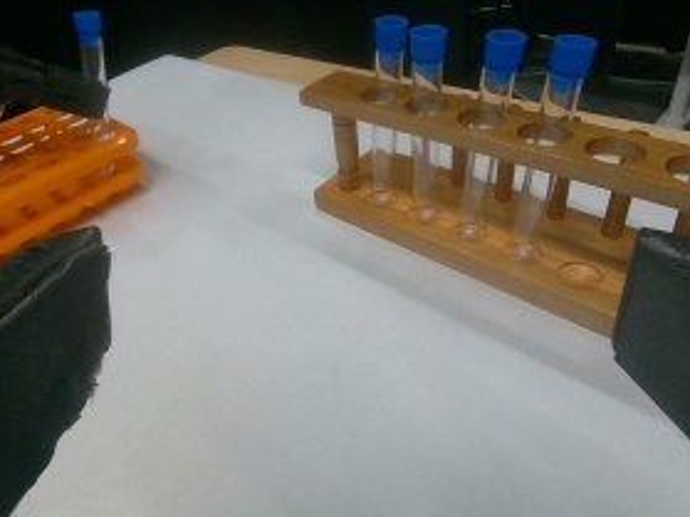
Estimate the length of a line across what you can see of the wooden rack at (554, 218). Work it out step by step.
Physical size ≈ 8.9 cm
Opposite edges: (536, 302), (576, 120)
Size in the image = sqrt((576 - 536)^2 + (302 - 120)^2) = 186 px
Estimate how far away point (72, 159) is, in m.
0.367
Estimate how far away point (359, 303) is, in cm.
28.7
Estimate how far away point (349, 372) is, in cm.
25.3
